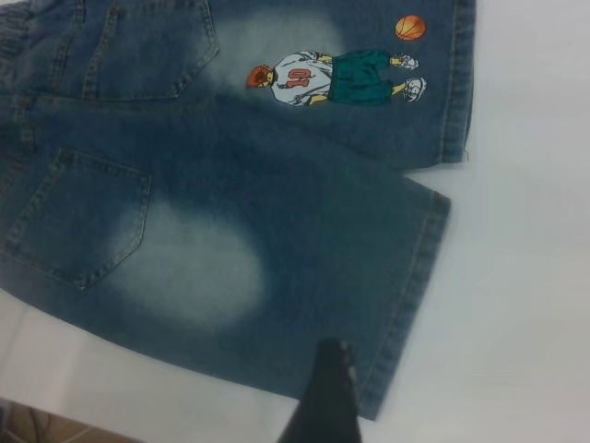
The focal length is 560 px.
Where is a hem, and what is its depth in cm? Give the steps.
Position in the image: (373, 389)
Edges: (363, 416), (446, 198)
Size in the image = √((446 − 363)² + (416 − 198)²) = 233 px
True size ≈ 18.4 cm
Distance = focal length × true size / size in the image = 560 × 18.4 / 233 = 44.2 cm
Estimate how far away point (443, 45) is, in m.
0.527
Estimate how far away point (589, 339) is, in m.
0.396
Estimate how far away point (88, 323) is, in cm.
49.8
